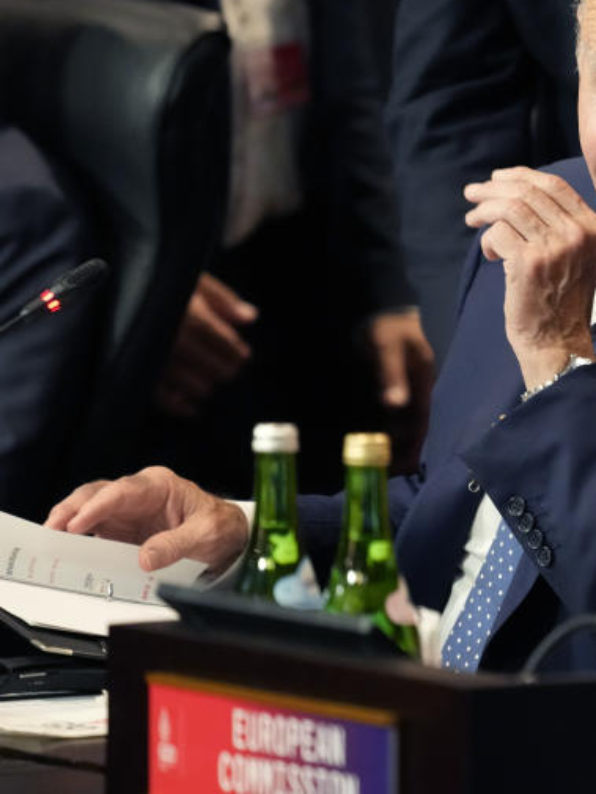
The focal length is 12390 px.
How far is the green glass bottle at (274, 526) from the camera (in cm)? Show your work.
Edge pixels: (296, 426), (278, 604)
Actual size ≈ 10.4 cm
Size in the image = √((296 - 278)² + (604 - 426)²) = 179 px
Depth = focal length · actual size / size in the image = 12390 · 10.4 / 179 = 719.9 cm
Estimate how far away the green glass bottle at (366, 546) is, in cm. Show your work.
Edge pixels: (374, 432), (406, 655)
Actual size ≈ 13.0 cm
Size in the image = √((406 - 374)² + (655 - 432)²) = 225 px
Depth = focal length · actual size / size in the image = 12390 · 13.0 / 225 = 715.9 cm
